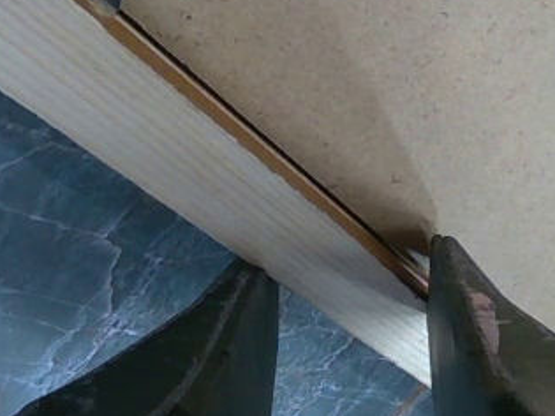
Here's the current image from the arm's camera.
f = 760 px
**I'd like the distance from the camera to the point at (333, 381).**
7.2 inches, roughly.

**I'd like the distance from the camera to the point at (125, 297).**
5.9 inches, roughly.

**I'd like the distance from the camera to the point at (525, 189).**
6.0 inches, roughly.

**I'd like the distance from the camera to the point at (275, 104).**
5.0 inches, roughly.

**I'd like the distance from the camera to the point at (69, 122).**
4.4 inches, roughly.

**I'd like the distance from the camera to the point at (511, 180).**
5.9 inches, roughly.

